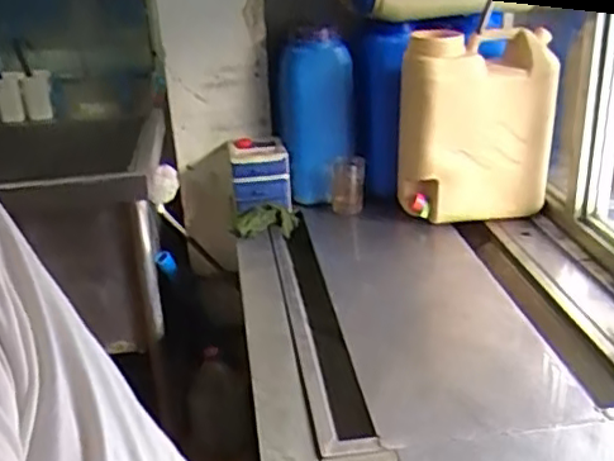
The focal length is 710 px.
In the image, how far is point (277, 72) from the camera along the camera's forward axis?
1.637m

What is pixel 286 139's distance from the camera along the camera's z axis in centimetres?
163.6

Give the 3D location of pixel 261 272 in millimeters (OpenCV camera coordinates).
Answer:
(-92, 85, 1426)

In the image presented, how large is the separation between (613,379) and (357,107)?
71.6 centimetres

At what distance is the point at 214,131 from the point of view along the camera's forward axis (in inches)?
68.75

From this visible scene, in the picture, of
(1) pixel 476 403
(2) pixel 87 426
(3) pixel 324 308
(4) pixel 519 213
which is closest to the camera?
(2) pixel 87 426

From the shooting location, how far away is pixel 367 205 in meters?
1.660

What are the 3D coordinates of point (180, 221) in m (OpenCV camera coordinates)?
(-0.301, -0.023, 1.680)

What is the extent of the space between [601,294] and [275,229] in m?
0.683

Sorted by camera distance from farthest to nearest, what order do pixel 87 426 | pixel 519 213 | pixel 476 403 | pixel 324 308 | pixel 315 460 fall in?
pixel 519 213, pixel 324 308, pixel 476 403, pixel 315 460, pixel 87 426

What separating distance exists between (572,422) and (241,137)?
1.042 meters

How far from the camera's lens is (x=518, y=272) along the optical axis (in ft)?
4.678

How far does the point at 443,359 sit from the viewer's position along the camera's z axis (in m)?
1.225

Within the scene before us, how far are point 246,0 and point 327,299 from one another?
0.753 metres

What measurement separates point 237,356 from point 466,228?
62.0cm

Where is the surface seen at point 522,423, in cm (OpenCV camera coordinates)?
(30.1, 27.0, 99.3)

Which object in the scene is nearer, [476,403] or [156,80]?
[476,403]

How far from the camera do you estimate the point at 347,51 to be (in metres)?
1.615

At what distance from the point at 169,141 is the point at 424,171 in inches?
25.18

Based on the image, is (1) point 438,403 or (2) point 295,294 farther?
(2) point 295,294

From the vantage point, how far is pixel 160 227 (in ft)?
5.610

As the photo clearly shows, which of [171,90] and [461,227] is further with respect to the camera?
[171,90]

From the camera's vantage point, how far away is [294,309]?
1315 millimetres
